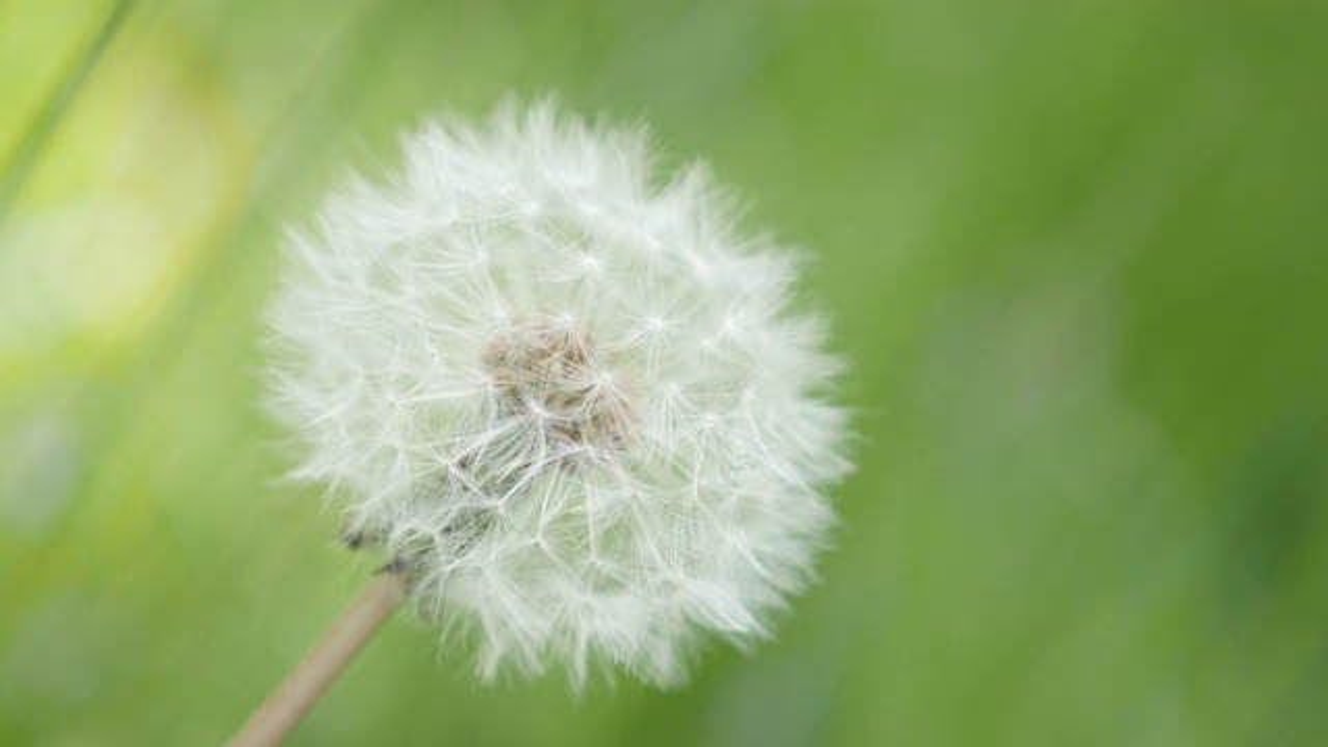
[request] What's the range from the camera to the brown seed cluster?
[reply] 18.4 cm
[request] Which object, point <378, 156> or the dandelion seed, has more distance to the camera?
[reply] point <378, 156>
[request] How far is point <21, 378> from me, looking through this camera?
[reply] 23.1 cm
[request] What's the distance from my viewpoint to point <936, 482>?
[reply] 24.9 cm
[request] Estimate depth: point <179, 202>.
[reply] 24.0 cm
